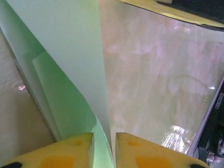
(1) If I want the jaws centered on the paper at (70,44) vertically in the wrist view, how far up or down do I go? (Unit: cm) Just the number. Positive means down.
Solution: -3.9
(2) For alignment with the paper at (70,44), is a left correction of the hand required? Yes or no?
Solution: yes
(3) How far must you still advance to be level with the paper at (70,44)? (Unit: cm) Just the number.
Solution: 0.9
